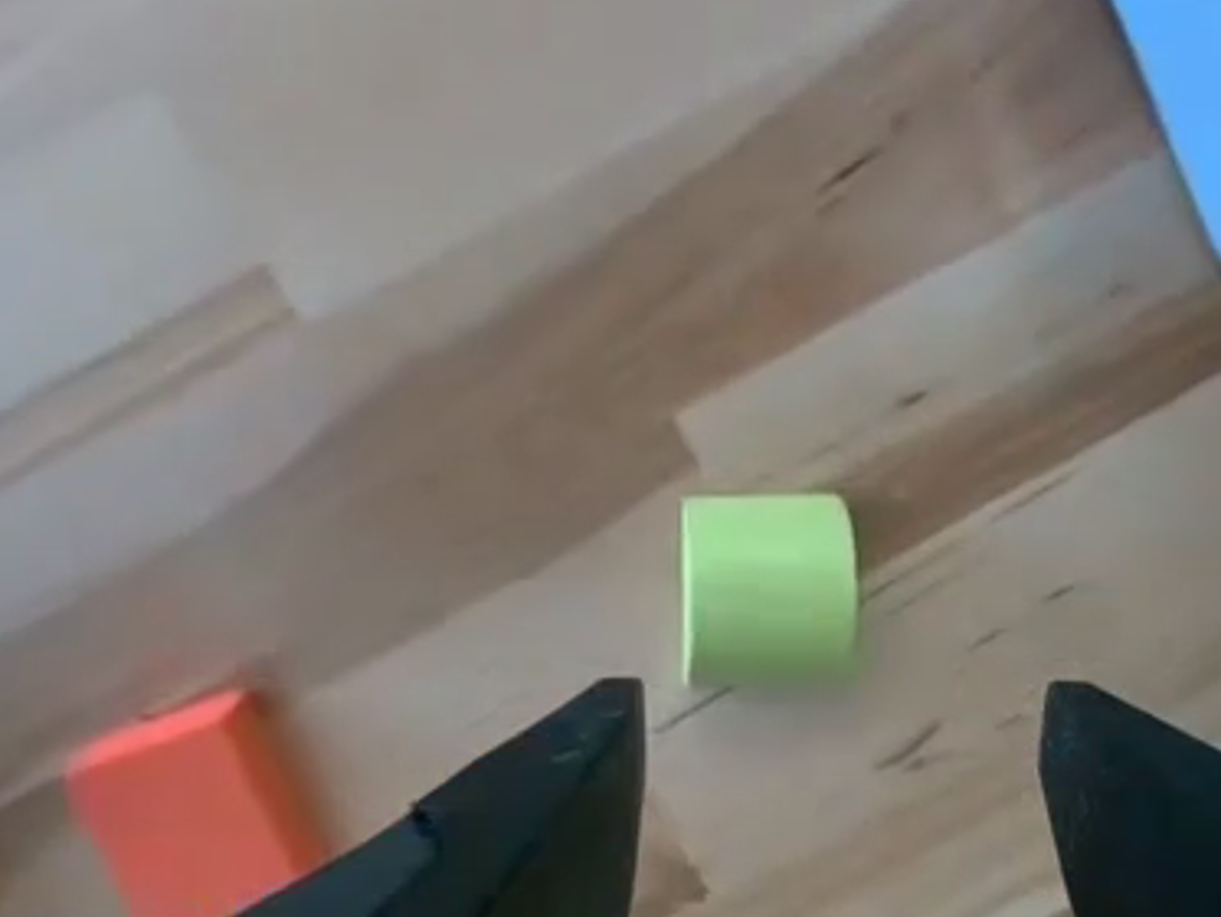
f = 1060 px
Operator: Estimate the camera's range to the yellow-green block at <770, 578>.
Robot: The camera is 18.1 centimetres from the yellow-green block at <770, 578>.
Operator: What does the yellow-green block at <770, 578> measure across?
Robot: Probably around 2.9 centimetres.
